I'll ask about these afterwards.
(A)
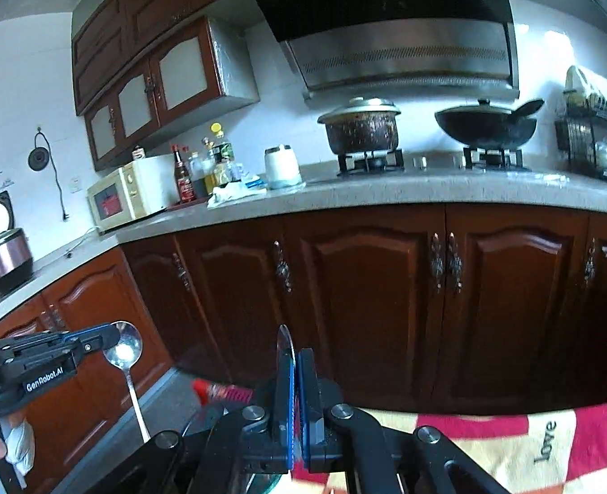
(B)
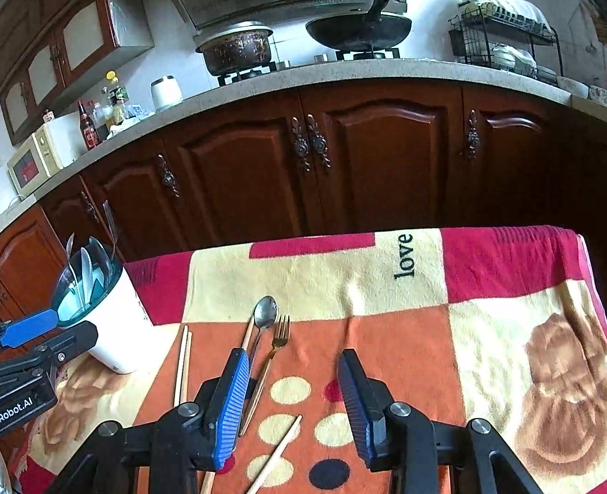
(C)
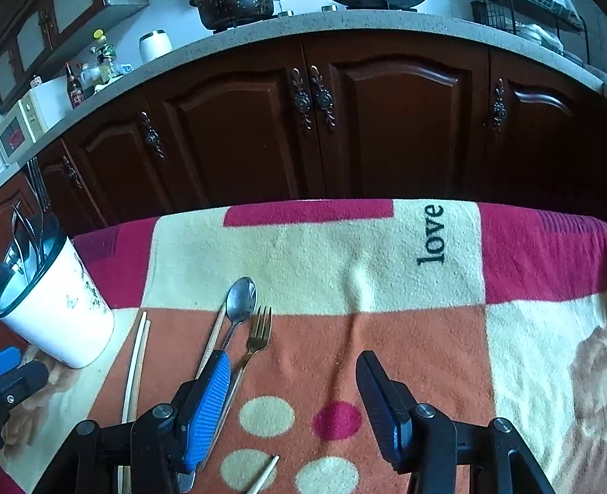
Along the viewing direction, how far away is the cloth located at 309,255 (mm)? approx. 247 mm
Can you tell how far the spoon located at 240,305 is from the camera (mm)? approx. 242 mm
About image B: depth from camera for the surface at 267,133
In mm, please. approx. 662 mm
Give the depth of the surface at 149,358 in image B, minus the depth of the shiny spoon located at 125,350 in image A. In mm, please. 102 mm
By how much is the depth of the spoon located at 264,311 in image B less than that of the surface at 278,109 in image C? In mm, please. 239 mm
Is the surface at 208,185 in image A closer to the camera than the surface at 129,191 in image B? no
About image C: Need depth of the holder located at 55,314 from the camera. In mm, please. approx. 169 mm
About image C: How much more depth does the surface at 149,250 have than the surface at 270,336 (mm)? approx. 65 mm
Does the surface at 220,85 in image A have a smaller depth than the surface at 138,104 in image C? no
